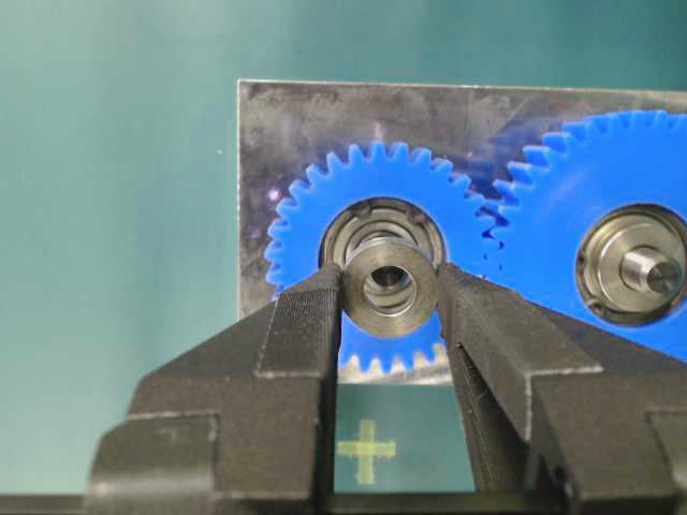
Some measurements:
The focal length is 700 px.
[request] What's the z-distance of the larger blue gear at column 558, row 209 from the camera?
a. 14.2 inches
b. 7.5 inches
[reply] b.
[request] What's the z-distance of the green cross at column 365, row 449 from the camera?
a. 6.7 inches
b. 27.4 inches
c. 10.8 inches
d. 17.2 inches
[reply] c.
[request] What's the z-distance of the smaller blue gear at column 306, row 230 from the camera?
a. 3.4 inches
b. 7.5 inches
c. 16.4 inches
d. 1.6 inches
[reply] b.
[request] What's the z-distance of the shiny metal plate at column 281, row 133 from the camera?
a. 16.2 inches
b. 29.9 inches
c. 55.3 inches
d. 8.8 inches
[reply] d.
[request] What's the z-distance of the surface at column 190, row 62 from the camera?
a. 9.6 inches
b. 16.5 inches
[reply] a.
[request] What's the z-distance of the surface at column 502, row 75 from the camera?
a. 6.6 inches
b. 9.7 inches
[reply] b.
